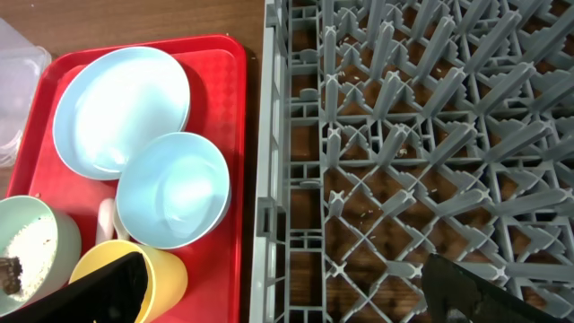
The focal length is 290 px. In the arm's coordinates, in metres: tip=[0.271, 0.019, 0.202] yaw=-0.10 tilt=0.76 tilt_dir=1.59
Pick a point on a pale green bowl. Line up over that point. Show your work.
Pale green bowl: at (22, 209)
Spot straight below the gripper: (308, 262)
Gap right in the image ≈ -0.318 m
Gap up in the image ≈ 0.052 m
Image right, in the arm's axes = (cos(yaw), sin(yaw)) = (cos(-0.10), sin(-0.10)) = (0.995, -0.100)
Image up, in the arm's axes = (-sin(yaw), cos(yaw)) = (0.100, 0.995)
Move = gap right × image right + gap up × image up = -0.318 × (0.995, -0.100) + 0.052 × (0.100, 0.995) = (-0.311, 0.084) m
New position = tip + move = (0.271, 0.019) + (-0.311, 0.084) = (-0.040, 0.103) m
Distance to move = √((-0.311)² + 0.084²) = 0.322 m
Already lined up (within 0.02 m)? 0.322 ≥ 0.02, so no
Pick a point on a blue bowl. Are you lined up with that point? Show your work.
Blue bowl: at (174, 193)
Spot straight below the gripper: (308, 262)
Gap right in the image ≈ -0.151 m
Gap up in the image ≈ 0.072 m
Image right, in the arm's axes = (cos(yaw), sin(yaw)) = (cos(-0.10), sin(-0.10)) = (0.995, -0.100)
Image up, in the arm's axes = (-sin(yaw), cos(yaw)) = (0.100, 0.995)
Move = gap right × image right + gap up × image up = -0.151 × (0.995, -0.100) + 0.072 × (0.100, 0.995) = (-0.143, 0.087) m
New position = tip + move = (0.271, 0.019) + (-0.143, 0.087) = (0.128, 0.106) m
Distance to move = √((-0.143)² + 0.087²) = 0.167 m
Lined up (within 0.02 m)? 0.167 ≥ 0.02, so no
